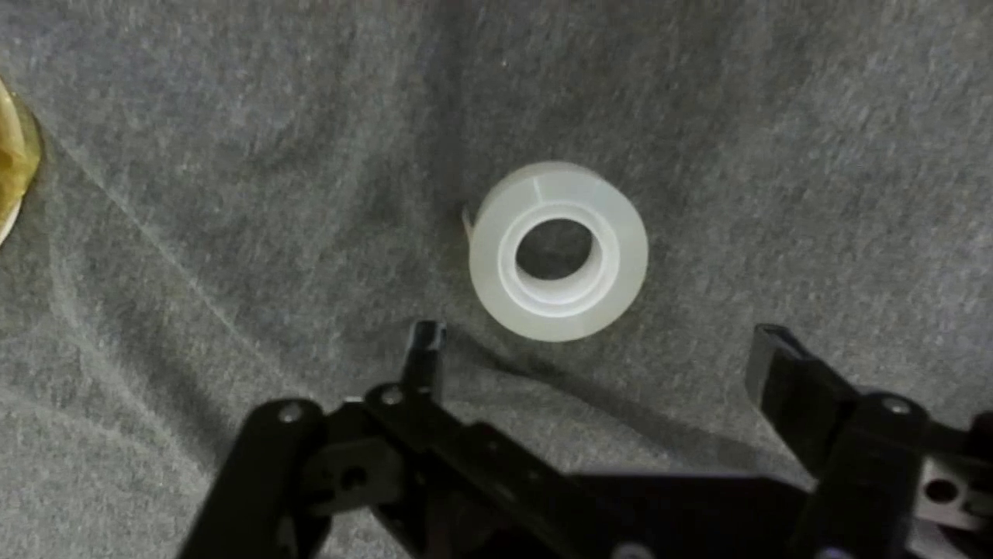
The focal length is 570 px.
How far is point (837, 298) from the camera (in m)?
0.195
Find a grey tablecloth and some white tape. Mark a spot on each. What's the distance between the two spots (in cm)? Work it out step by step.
Grey tablecloth: at (814, 194), depth ~ 18.2 cm
White tape: at (562, 326), depth ~ 18.5 cm
Gap across the image ~ 9.1 cm
Depth gap = 18.5 - 18.2 = 0.3 cm
Distance = sqrt(gap across the image**2 + depth gap**2) = sqrt(9.1**2 + 0.3**2) = 9.1 cm
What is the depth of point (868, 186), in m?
0.181
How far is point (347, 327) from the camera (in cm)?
20.0
